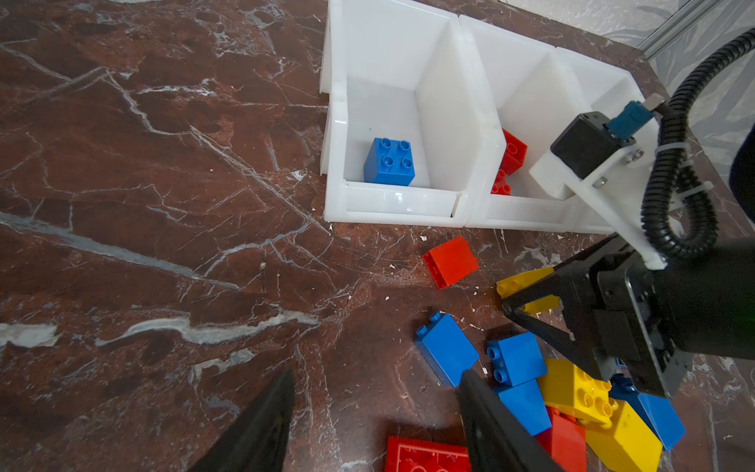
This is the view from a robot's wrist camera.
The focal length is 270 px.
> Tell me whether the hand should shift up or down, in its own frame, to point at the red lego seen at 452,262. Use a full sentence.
For pointing at the red lego seen at 452,262, the required vertical shift in the tool frame is down.
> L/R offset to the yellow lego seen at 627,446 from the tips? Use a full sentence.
The left/right displacement of the yellow lego seen at 627,446 relative to the tool tip is 7.4 inches to the right.
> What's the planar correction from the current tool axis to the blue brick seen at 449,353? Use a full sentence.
Aligning the claw with the blue brick seen at 449,353 in the gripper's own frame takes 2.2 inches to the right and 3.0 inches down.
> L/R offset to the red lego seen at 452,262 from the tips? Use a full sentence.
The left/right displacement of the red lego seen at 452,262 relative to the tool tip is 2.7 inches to the right.
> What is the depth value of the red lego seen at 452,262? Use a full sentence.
From the viewpoint of this photo, the red lego seen at 452,262 is 9.0 inches away.
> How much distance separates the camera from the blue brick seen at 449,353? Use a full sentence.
In camera coordinates, the blue brick seen at 449,353 has a depth of 7.8 inches.
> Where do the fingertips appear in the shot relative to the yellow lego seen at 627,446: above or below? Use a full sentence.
In the shot, the fingertips are above the yellow lego seen at 627,446.
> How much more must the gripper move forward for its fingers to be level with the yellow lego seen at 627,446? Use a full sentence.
The remaining forward travel before the fingers are even with the yellow lego seen at 627,446 is 1.8 inches.
